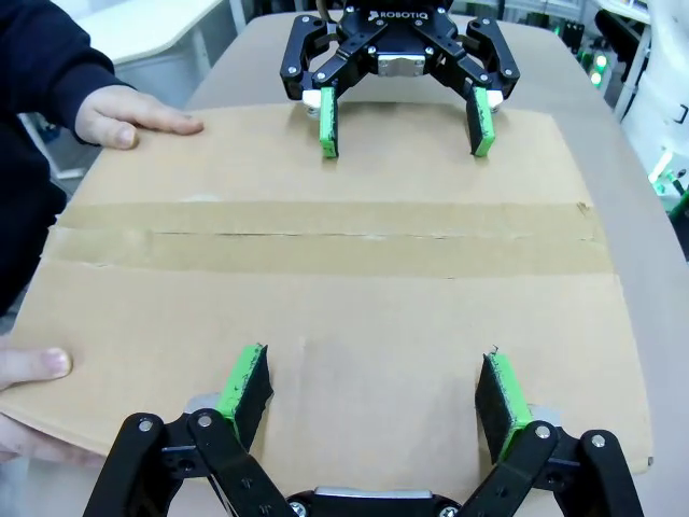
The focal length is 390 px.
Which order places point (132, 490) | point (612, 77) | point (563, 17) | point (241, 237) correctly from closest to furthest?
point (132, 490)
point (241, 237)
point (563, 17)
point (612, 77)

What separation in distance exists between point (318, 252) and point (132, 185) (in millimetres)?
147

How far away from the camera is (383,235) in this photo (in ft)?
0.650

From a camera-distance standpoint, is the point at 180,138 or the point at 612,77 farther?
the point at 612,77

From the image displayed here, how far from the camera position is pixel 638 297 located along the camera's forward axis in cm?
27.4

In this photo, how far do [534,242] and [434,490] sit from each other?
0.131m

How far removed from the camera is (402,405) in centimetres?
14.9

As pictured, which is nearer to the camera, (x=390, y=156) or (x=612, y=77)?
(x=390, y=156)

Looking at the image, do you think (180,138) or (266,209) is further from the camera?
(180,138)

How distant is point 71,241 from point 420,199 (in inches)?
8.76

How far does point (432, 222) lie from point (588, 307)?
92 millimetres

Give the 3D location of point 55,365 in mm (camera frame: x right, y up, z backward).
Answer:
(-148, -52, -157)

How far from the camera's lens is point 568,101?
44.0 centimetres

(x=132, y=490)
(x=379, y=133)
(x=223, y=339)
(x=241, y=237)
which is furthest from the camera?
(x=379, y=133)

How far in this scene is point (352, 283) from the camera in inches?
7.23

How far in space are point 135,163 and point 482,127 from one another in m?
0.239

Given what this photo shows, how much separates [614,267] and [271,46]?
0.589m

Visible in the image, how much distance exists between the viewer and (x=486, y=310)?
16.9 cm

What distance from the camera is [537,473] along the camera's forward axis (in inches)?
2.92

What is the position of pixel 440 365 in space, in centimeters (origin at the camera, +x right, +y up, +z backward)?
(4.0, -4.3, -15.7)

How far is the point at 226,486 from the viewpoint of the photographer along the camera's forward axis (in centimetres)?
7.2

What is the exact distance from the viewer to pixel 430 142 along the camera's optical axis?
0.236 m

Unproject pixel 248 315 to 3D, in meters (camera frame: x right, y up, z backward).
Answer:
(-0.045, -0.024, -0.178)
